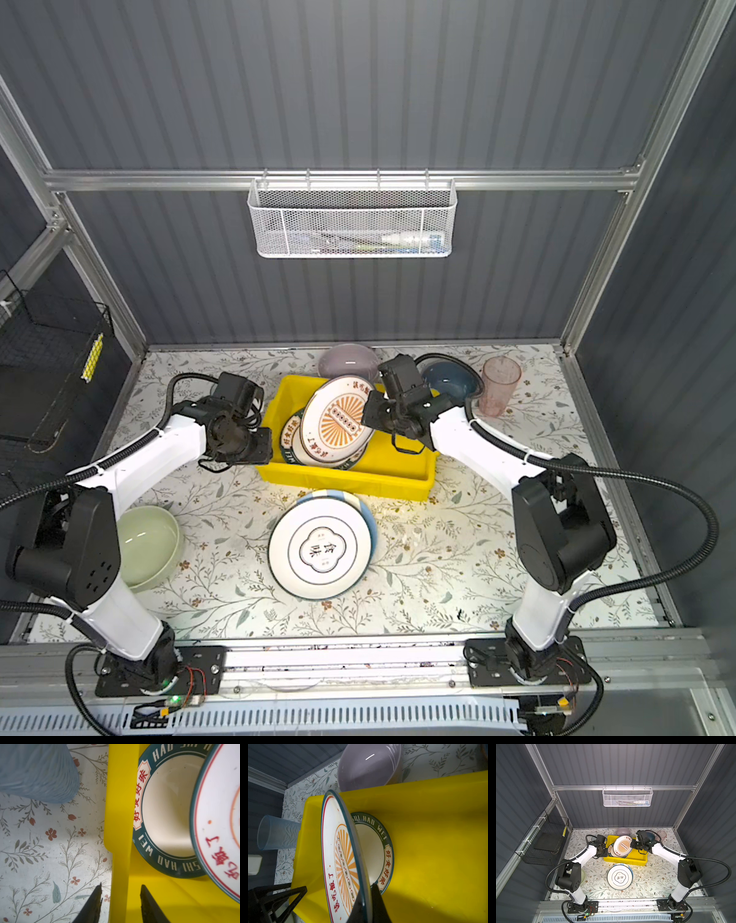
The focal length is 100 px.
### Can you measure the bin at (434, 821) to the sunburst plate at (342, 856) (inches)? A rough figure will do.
7 inches.

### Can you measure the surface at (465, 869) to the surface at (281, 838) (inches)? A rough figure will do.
15 inches.

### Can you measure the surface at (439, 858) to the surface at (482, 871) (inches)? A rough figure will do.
2 inches.

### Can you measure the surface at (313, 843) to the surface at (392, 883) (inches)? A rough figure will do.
8 inches.

